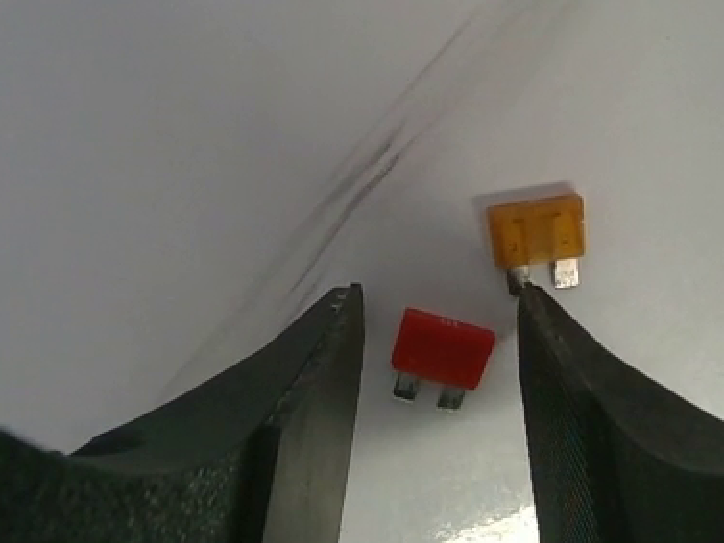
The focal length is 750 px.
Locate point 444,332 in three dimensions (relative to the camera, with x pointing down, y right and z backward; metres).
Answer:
(0.012, 0.017, -0.151)

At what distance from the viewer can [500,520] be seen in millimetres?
162

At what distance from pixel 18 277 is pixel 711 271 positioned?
0.457 feet

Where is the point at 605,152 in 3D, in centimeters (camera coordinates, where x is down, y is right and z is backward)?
(-2.4, 4.8, -14.4)

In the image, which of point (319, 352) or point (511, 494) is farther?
point (511, 494)

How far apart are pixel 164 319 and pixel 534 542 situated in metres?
0.09

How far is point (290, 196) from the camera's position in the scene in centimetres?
15.0

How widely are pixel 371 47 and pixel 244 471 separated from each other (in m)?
0.09

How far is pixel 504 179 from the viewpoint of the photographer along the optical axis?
0.15m

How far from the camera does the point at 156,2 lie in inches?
5.63

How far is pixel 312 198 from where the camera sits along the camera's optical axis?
0.490ft

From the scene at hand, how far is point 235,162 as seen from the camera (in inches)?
5.85

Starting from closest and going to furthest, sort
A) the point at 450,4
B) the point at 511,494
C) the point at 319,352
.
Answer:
1. the point at 319,352
2. the point at 450,4
3. the point at 511,494

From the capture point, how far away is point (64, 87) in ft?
0.48

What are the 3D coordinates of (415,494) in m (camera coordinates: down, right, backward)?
(0.046, 0.012, -0.161)

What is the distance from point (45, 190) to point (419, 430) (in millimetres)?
89

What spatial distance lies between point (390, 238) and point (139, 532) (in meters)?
0.10

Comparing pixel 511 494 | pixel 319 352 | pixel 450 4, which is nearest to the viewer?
pixel 319 352

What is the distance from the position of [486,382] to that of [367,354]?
2.5 cm

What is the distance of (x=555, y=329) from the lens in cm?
11.9

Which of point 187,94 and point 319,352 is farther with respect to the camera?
point 187,94

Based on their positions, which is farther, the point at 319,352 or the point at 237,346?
the point at 237,346

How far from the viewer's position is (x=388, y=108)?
0.475 feet
